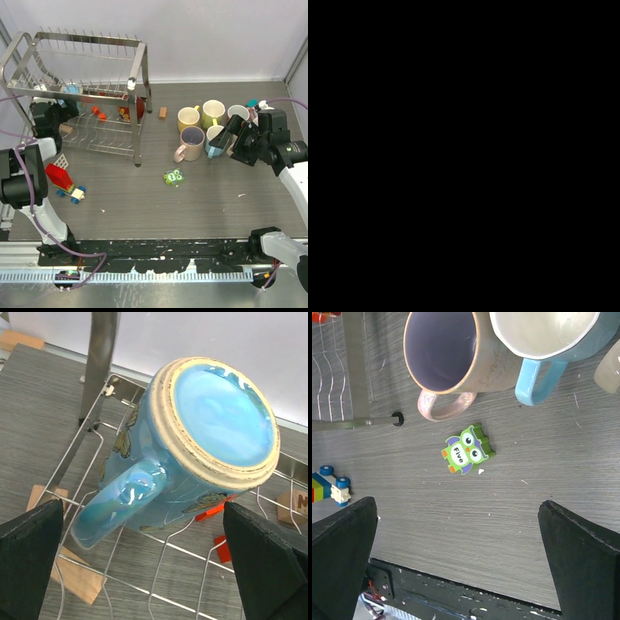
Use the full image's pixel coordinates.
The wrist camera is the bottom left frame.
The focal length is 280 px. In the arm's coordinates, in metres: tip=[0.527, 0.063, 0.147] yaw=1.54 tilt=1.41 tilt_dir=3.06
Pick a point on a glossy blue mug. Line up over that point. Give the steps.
Glossy blue mug: at (196, 446)
Where the gripper would land: (141, 501)
Error right in the picture: about 0.015 m
Error up in the picture: about 0.011 m
Picture right, in the arm's axes = (cos(yaw), sin(yaw)) = (cos(1.54), sin(1.54)) = (0.031, 1.000)
Picture up, in the arm's axes = (-sin(yaw), cos(yaw)) = (-1.000, 0.031)
Move = error right * picture right + error up * picture up = 0.015 * (0.031, 1.000) + 0.011 * (-1.000, 0.031) = (-0.011, 0.015) m
New position = tip + move = (0.527, 0.063) + (-0.011, 0.015) = (0.516, 0.078) m
Distance to move = sqrt((-0.011)^2 + 0.015^2) = 0.019 m
Lined up before moving (within 0.02 m)? 0.019 < 0.02, so yes
